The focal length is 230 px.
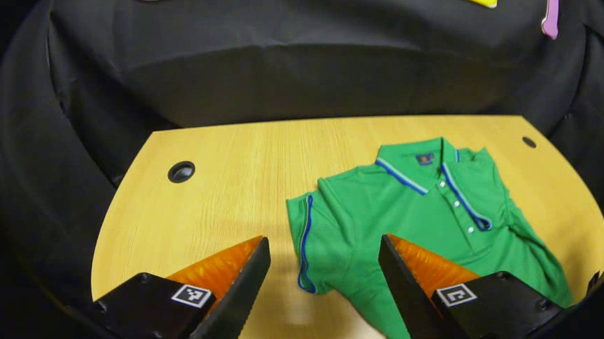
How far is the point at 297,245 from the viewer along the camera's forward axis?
25.2 cm

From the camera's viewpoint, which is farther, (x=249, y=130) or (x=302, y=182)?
(x=249, y=130)

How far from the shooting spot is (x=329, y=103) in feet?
1.376

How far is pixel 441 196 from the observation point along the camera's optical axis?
0.286 m

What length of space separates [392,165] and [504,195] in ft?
0.697

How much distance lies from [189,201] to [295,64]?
1.007 feet

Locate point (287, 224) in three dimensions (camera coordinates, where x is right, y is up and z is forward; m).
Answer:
(-0.019, -0.079, 0.274)

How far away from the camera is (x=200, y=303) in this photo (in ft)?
0.218

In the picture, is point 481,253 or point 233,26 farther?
point 233,26

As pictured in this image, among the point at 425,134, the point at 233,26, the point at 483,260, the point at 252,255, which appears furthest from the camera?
the point at 425,134

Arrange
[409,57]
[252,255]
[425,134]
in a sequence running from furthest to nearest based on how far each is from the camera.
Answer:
[425,134]
[409,57]
[252,255]

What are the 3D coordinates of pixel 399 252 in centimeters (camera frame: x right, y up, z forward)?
(5.7, -5.8, 11.9)

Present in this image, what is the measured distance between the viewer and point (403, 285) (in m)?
0.093

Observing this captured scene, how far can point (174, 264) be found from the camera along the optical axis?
0.226 metres

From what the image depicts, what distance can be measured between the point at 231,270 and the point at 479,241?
0.964ft

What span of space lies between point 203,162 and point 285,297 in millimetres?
274

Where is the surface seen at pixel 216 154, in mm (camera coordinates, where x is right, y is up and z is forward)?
(-151, 29, 379)

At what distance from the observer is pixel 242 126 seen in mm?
436

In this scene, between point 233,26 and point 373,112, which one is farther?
point 373,112

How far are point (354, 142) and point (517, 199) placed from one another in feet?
1.079

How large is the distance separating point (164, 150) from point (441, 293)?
0.472 m

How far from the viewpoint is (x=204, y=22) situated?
0.904 ft

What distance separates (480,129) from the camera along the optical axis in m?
0.408
